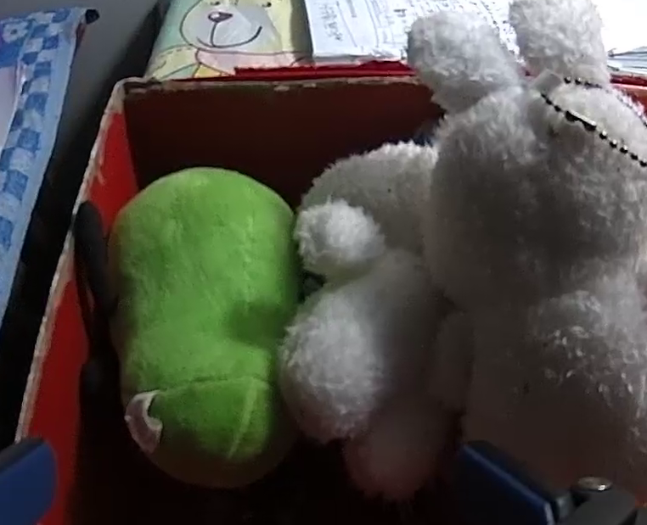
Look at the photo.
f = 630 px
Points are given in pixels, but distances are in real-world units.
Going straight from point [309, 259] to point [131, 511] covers 13 cm.
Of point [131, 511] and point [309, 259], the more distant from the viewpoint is point [131, 511].
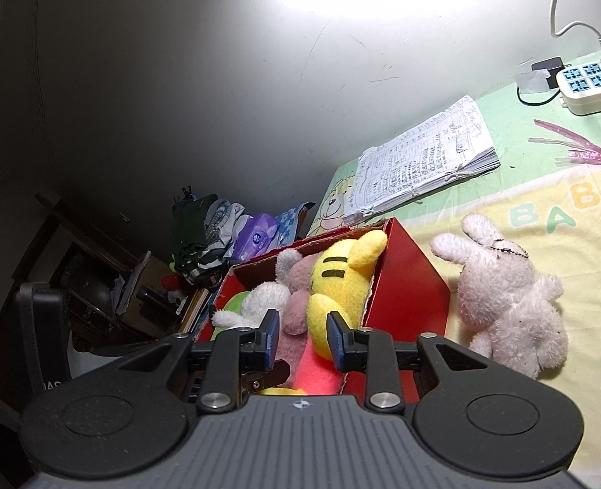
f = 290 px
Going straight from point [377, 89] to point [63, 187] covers 244 cm.
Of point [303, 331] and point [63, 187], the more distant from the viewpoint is point [63, 187].
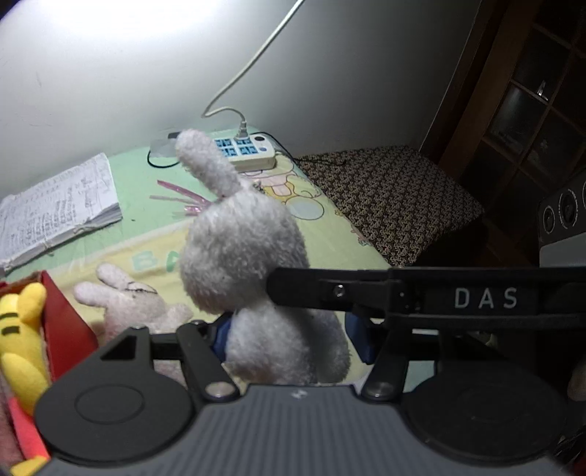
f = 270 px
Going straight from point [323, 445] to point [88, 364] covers 7 cm.
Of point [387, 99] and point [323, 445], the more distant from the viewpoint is point [387, 99].
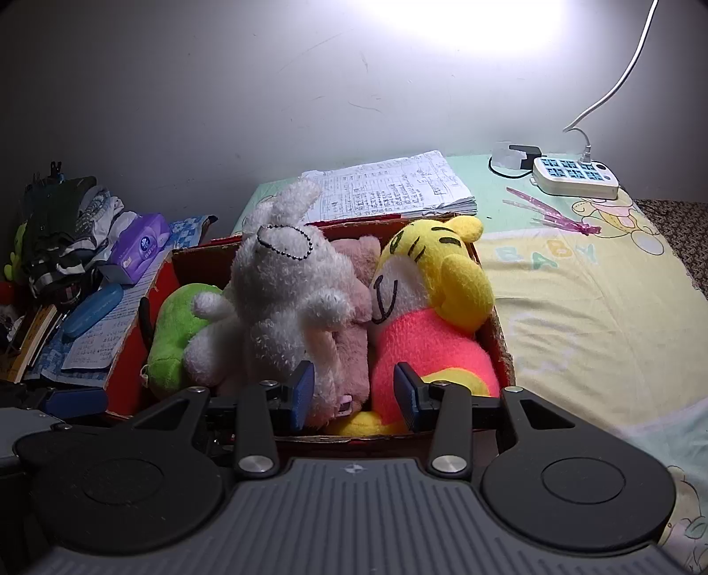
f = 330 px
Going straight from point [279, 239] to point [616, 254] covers 46 cm.
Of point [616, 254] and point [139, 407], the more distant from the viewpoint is point [616, 254].
